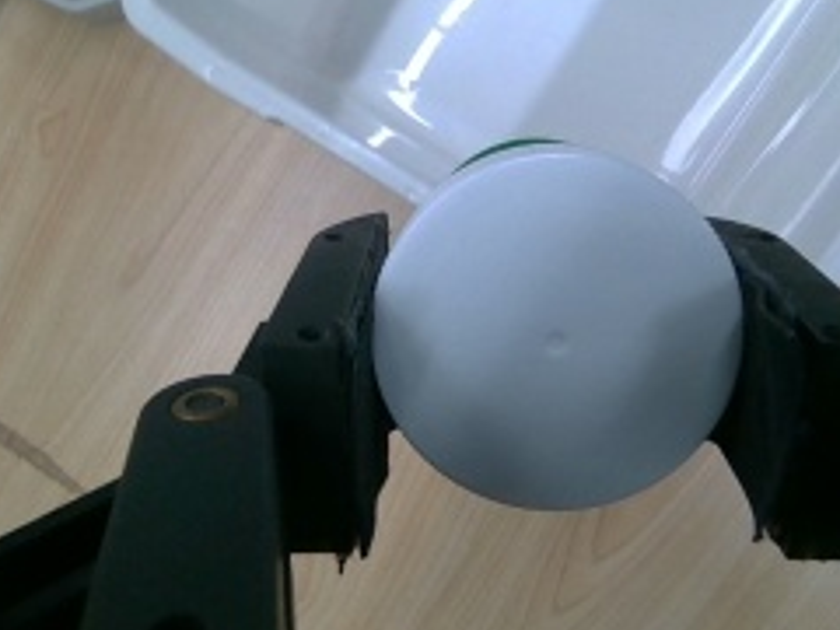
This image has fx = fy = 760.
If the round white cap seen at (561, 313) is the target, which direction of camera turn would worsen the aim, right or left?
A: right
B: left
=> B
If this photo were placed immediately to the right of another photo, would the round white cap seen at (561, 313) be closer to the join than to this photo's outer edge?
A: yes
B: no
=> B
